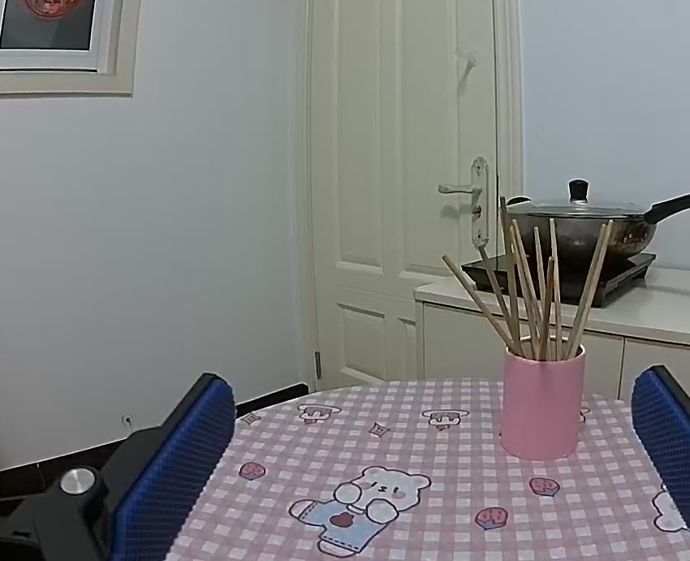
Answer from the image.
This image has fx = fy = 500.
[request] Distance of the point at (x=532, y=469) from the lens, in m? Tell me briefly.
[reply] The point at (x=532, y=469) sits about 0.43 m away.
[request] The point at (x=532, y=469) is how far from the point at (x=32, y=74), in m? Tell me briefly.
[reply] Close to 1.64 m.
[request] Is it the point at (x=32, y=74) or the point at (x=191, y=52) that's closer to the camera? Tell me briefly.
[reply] Going with the point at (x=32, y=74).
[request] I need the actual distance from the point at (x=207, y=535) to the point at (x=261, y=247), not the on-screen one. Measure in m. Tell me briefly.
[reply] It comes to 1.59 m.
